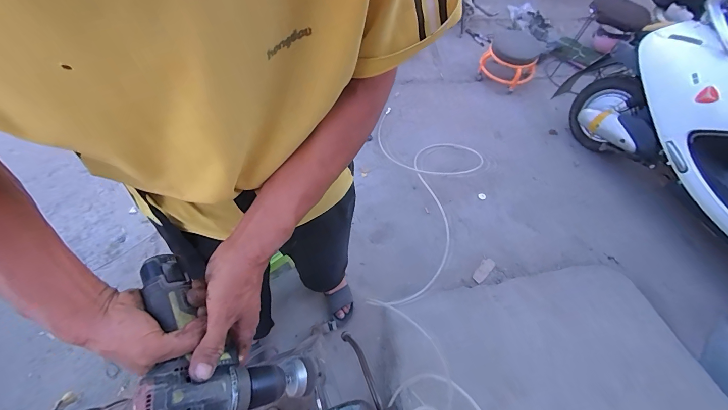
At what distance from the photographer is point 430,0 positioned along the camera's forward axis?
0.963 ft

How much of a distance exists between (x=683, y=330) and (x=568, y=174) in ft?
2.55

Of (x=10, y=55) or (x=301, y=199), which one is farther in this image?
(x=301, y=199)

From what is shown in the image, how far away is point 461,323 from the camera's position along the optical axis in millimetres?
1212

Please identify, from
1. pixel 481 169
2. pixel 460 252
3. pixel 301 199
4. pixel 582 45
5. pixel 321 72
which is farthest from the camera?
pixel 582 45

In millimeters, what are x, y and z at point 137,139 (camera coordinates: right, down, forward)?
(-184, -53, 260)

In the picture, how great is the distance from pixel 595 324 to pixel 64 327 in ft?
5.04

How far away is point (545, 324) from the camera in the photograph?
48.16 inches

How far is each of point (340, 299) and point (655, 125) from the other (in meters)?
1.50

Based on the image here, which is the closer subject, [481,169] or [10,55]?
[10,55]

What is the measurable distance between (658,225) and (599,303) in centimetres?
46.3

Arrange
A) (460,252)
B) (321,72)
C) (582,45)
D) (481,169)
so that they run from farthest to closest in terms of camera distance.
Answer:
(582,45) > (481,169) > (460,252) > (321,72)

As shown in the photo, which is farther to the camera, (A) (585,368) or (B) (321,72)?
(A) (585,368)

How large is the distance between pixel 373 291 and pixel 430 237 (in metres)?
0.37

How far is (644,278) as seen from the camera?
4.404ft

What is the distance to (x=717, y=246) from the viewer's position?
1.31 metres

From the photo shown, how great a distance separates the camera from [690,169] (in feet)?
4.19

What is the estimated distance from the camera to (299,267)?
967 mm

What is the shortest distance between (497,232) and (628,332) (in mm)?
589

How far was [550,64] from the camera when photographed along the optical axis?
198.7cm

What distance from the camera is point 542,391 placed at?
1.05 meters

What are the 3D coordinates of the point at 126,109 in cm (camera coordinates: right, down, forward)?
(-16.9, -6.8, 22.9)

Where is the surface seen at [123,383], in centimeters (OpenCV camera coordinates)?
(-78.8, 58.8, 105.4)
